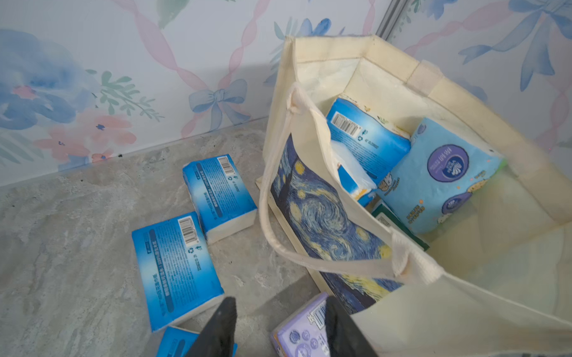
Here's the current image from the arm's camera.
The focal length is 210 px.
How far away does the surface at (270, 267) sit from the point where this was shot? about 380 millimetres
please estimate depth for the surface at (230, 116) about 556 millimetres
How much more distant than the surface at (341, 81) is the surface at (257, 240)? about 58 millimetres
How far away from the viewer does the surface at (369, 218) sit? about 165 millimetres
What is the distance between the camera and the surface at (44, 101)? about 324 millimetres
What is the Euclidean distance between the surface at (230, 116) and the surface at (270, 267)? about 370 millimetres
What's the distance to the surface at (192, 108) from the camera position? about 479 millimetres
